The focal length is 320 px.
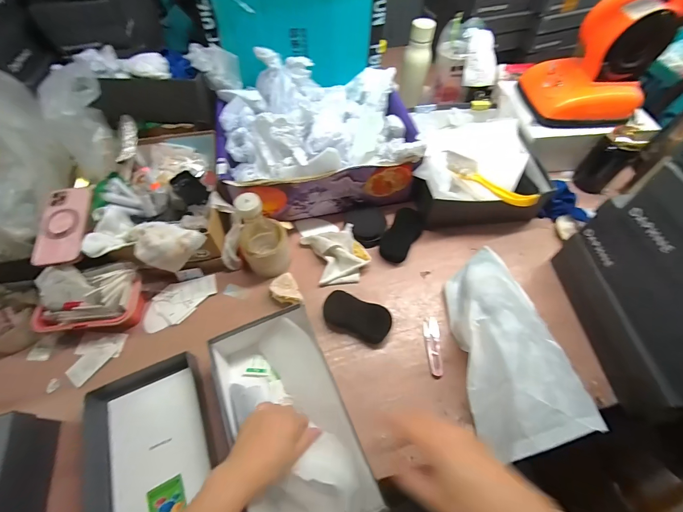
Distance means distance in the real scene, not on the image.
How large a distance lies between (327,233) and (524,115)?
522 mm

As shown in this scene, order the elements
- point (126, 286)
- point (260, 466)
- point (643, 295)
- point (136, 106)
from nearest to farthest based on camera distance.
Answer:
point (260, 466) < point (643, 295) < point (126, 286) < point (136, 106)

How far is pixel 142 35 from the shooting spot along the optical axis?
812mm

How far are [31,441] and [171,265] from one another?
0.302 m

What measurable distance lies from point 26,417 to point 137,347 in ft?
0.527

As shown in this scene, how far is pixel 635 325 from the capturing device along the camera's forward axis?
47.8cm

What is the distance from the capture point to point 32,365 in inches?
21.92

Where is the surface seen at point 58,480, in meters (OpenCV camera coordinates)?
(-0.417, 0.331, 0.468)

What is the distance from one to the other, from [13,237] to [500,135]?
3.162 feet

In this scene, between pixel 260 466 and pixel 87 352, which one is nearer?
pixel 260 466

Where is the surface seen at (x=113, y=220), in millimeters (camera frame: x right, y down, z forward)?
(-391, -60, 545)

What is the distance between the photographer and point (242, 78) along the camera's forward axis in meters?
0.684

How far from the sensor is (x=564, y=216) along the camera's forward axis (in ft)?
2.233

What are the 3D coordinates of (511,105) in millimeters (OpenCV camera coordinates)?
(391, -346, 728)

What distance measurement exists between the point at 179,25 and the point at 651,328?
248.5 centimetres

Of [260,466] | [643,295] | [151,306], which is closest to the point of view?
[260,466]

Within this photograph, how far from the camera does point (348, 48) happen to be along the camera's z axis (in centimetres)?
68.6

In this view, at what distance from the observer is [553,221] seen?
691mm

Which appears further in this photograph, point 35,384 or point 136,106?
point 136,106

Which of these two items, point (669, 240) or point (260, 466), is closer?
point (260, 466)

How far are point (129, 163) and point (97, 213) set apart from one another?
0.196 metres

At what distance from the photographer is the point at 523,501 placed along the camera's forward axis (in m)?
0.258

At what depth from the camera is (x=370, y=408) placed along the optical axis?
0.498 m
